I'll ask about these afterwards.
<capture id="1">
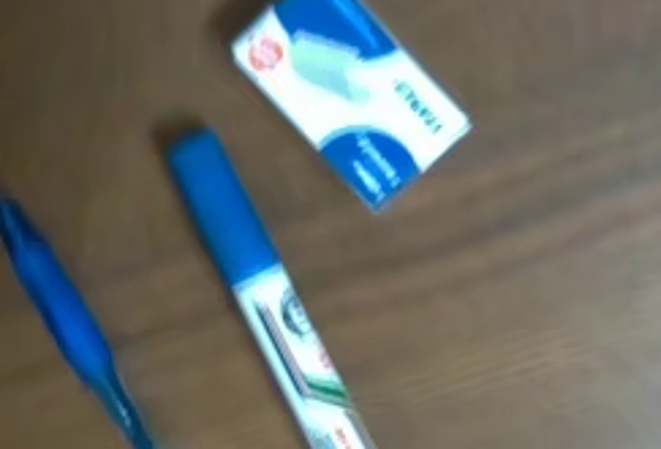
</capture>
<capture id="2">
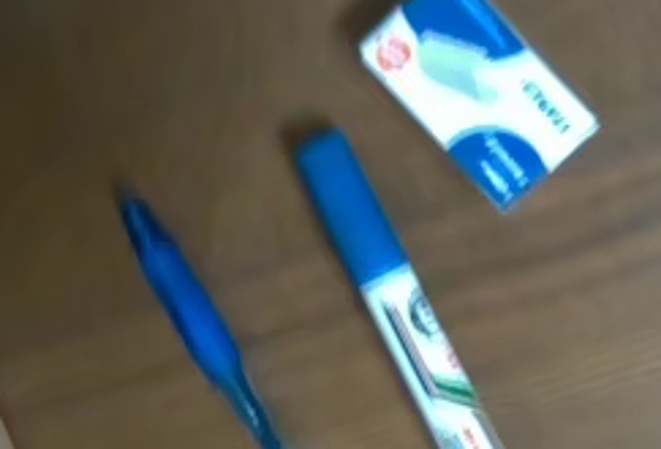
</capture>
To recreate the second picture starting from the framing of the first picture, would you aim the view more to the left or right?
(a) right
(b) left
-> b
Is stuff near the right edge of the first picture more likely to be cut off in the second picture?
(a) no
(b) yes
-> b
